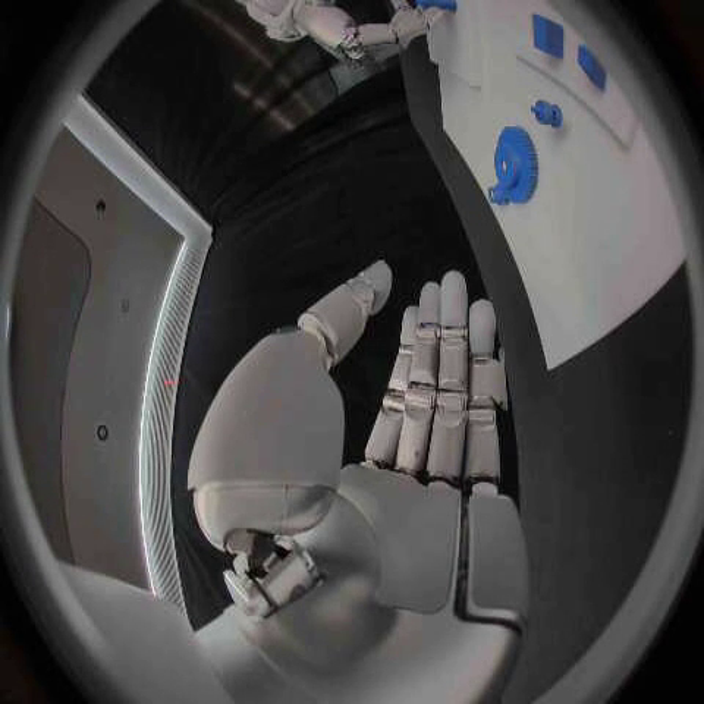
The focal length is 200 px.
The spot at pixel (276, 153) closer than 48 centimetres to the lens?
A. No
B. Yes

A

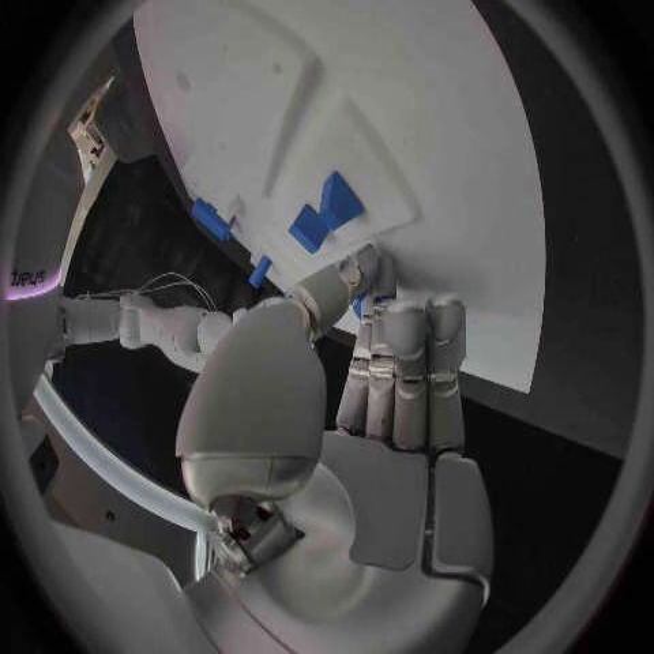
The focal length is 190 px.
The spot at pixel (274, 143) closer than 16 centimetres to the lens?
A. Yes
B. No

A

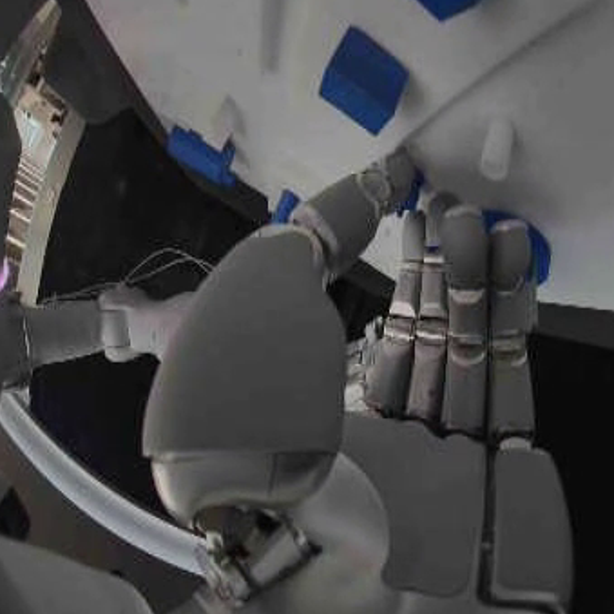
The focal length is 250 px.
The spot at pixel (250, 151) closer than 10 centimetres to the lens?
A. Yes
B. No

B

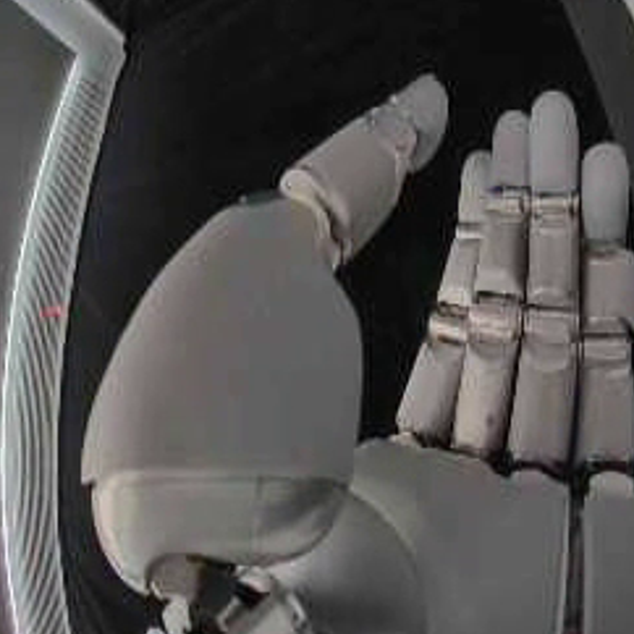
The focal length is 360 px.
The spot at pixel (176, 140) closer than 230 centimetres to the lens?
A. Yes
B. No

A

